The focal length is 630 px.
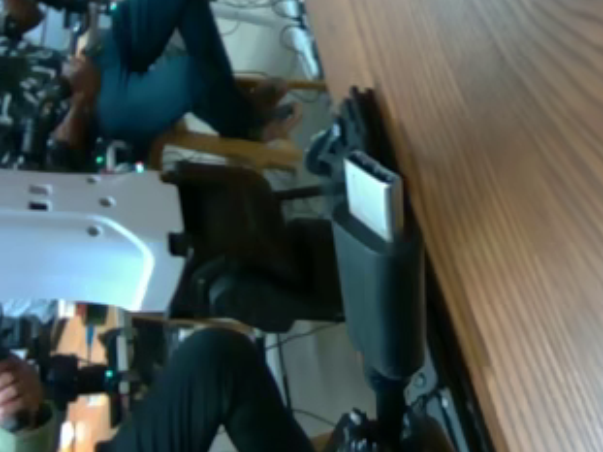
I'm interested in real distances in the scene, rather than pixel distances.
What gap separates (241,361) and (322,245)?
3.006 ft

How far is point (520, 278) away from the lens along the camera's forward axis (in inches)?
13.54

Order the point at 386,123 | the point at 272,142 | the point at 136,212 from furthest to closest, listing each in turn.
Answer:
the point at 272,142 > the point at 386,123 > the point at 136,212

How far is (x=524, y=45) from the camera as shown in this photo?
0.35 meters

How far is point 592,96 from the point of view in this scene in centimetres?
30.4

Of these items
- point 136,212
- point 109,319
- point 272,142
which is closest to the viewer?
point 136,212

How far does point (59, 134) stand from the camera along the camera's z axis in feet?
5.92

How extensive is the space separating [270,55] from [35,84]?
1.36 meters

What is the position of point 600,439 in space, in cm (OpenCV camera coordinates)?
(14.5, 10.4, 28.7)

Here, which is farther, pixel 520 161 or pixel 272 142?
pixel 272 142

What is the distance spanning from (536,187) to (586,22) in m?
0.09

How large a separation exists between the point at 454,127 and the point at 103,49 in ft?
6.22

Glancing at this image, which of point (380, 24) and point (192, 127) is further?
point (192, 127)

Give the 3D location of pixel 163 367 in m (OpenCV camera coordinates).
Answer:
(-0.262, 0.278, 1.297)

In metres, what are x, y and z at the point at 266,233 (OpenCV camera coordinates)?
(-0.018, 0.004, 0.358)

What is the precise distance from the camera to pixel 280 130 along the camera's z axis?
7.540 ft

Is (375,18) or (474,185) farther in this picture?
(375,18)

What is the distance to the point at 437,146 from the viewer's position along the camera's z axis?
0.43 metres

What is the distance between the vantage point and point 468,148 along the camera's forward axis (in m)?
0.40

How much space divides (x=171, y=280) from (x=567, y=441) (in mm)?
223

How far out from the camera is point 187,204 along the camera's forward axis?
35.4cm

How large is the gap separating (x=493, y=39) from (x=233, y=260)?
0.21 meters

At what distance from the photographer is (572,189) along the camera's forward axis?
0.31m
